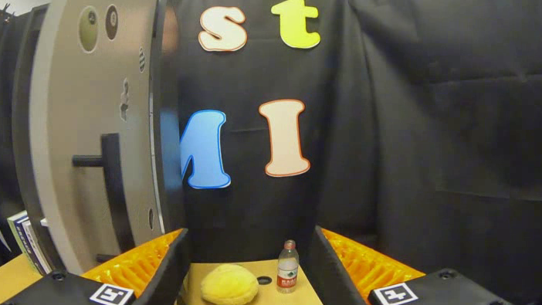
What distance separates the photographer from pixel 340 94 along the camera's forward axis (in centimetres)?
94.9

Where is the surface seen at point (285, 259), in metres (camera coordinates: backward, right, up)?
(-0.662, 0.044, -0.348)

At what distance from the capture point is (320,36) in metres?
0.949

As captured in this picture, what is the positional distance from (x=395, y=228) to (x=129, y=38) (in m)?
1.014

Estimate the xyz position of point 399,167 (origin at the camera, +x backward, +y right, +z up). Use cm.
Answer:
(-83.1, 46.4, -6.8)

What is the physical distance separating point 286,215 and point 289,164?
0.232 meters

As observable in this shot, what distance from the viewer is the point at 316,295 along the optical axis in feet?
2.115

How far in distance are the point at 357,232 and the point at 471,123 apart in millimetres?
657

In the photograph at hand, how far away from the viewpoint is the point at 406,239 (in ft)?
2.586

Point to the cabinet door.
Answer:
[89,101]

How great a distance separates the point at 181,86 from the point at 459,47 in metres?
0.990

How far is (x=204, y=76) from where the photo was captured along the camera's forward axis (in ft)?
2.911

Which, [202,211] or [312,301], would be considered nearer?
[312,301]

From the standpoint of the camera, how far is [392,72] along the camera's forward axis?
0.843 m

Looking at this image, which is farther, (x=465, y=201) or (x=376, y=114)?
(x=376, y=114)

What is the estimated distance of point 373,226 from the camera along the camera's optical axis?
969mm

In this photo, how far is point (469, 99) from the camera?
0.578 meters
